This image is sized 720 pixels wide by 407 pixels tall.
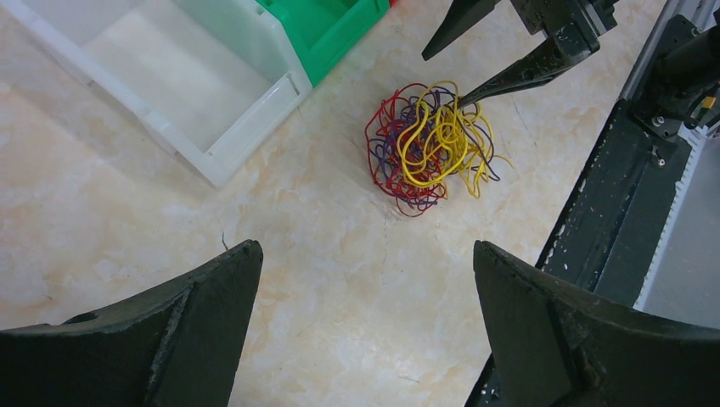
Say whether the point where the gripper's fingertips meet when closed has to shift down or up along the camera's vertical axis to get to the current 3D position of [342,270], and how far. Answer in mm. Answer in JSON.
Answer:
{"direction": "down", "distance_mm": 40}

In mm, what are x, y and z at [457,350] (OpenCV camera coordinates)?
(86, 138, 344)

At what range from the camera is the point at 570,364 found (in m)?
0.078

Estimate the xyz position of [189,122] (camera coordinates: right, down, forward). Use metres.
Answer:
(-0.153, -0.071, 0.317)

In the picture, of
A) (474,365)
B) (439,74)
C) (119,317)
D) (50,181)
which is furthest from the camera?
(439,74)

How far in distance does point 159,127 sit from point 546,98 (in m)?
0.404

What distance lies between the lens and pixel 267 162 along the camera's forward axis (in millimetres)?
331

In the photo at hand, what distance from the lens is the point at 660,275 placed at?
0.417m

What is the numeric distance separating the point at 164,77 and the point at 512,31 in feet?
1.256

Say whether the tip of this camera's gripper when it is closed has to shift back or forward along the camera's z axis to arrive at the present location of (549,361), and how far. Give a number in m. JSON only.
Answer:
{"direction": "back", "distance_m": 0.062}

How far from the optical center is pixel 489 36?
425mm

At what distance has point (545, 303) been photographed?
0.292ft

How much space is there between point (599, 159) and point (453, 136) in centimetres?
23.3

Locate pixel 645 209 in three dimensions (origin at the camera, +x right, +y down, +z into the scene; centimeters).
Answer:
(33.0, 0.6, 42.8)

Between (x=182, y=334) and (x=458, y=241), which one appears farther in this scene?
(x=458, y=241)

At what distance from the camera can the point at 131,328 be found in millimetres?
68

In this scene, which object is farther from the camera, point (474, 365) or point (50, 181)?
point (474, 365)

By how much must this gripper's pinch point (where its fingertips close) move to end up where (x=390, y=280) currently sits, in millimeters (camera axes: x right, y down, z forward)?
(22, 52, 190)

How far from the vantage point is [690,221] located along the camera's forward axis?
446 millimetres

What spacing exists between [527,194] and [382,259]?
0.592ft

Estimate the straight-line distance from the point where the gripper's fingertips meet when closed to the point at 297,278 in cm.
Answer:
18.5

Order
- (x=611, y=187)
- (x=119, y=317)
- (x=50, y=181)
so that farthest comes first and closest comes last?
(x=611, y=187)
(x=50, y=181)
(x=119, y=317)

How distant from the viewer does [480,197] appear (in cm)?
38.1

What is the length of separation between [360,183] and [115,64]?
0.235 meters

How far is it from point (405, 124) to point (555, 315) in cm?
25.8

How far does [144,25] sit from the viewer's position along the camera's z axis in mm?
323

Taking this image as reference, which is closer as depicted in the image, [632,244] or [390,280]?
[390,280]
